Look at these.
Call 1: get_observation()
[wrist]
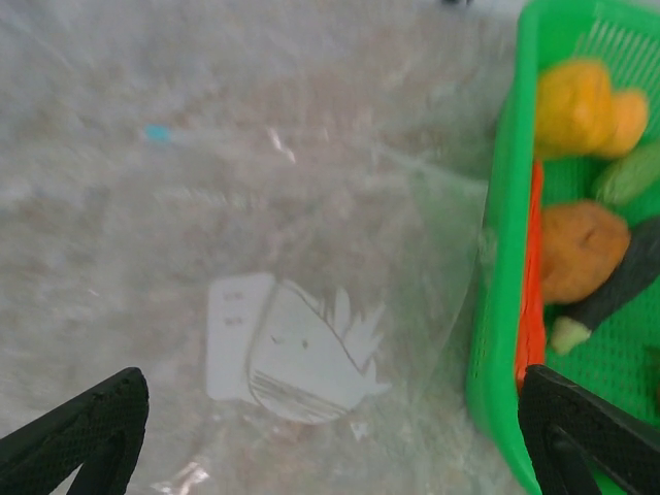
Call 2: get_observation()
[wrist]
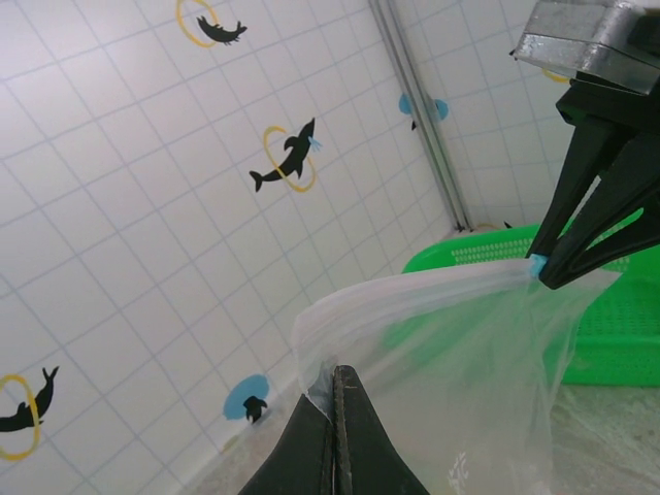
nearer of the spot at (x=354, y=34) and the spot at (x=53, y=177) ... The spot at (x=53, y=177)
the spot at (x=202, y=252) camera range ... 25.0 in
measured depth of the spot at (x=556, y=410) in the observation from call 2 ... 17.7 in
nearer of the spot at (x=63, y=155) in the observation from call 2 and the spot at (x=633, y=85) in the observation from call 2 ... The spot at (x=633, y=85) in the observation from call 2
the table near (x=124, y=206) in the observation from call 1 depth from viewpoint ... 11.2 in
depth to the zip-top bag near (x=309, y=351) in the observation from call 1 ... 10.5 in
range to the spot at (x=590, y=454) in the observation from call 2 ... 15.6 in
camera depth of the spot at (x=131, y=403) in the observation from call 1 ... 3.5 in
